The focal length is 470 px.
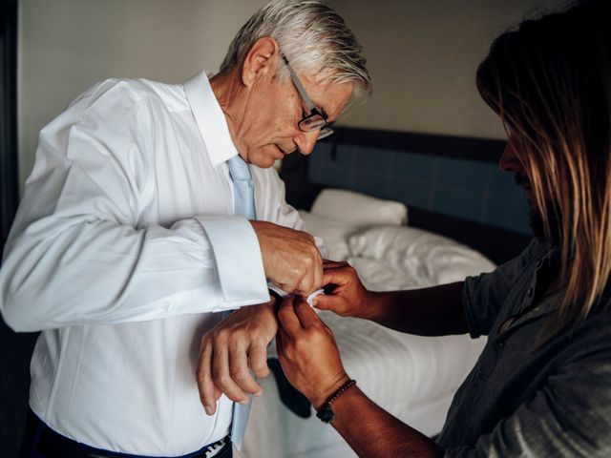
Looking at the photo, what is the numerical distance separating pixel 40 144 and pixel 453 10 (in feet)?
8.48

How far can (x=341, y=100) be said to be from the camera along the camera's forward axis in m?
1.00

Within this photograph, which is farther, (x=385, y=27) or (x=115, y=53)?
(x=115, y=53)

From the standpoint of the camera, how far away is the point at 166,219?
0.85 m

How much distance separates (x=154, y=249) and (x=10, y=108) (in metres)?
3.83

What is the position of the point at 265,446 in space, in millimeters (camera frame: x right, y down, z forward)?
(-134, 734, 1594)

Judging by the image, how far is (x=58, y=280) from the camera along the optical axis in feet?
1.97

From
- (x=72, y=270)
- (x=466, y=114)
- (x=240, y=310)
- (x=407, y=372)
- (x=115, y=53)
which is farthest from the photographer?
(x=115, y=53)

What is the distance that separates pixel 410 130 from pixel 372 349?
1.67 meters

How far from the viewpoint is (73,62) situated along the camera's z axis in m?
3.55

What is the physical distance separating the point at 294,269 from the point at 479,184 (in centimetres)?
220

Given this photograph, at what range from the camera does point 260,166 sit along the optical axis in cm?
106

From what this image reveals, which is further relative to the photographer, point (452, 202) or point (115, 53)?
point (115, 53)

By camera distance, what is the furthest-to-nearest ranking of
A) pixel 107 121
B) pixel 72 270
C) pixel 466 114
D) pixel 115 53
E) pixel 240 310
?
pixel 115 53, pixel 466 114, pixel 240 310, pixel 107 121, pixel 72 270

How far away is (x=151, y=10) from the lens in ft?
11.9

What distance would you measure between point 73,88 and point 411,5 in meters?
2.55

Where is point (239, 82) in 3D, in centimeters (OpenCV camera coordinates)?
(-13, -29, 94)

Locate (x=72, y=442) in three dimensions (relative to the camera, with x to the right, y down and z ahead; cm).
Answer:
(-42, 39, 85)

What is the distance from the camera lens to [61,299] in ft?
1.98

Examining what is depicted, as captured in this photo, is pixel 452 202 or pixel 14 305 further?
pixel 452 202

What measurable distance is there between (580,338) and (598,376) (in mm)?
78

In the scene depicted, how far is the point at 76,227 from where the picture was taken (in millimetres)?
620

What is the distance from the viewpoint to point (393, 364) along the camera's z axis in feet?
5.94
